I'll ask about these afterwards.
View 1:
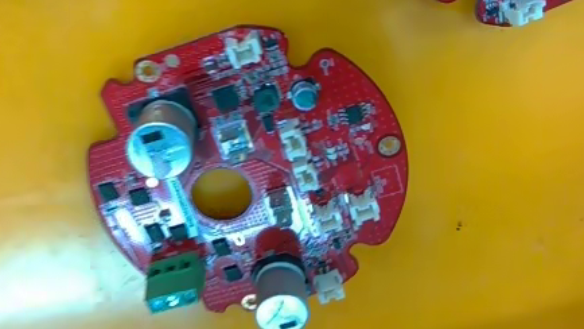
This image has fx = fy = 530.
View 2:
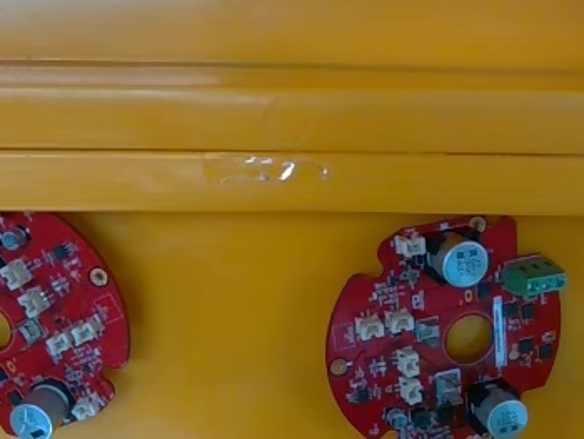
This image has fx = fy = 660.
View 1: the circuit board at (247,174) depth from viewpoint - 15.2cm.
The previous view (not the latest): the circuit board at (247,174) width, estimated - 9.2cm.
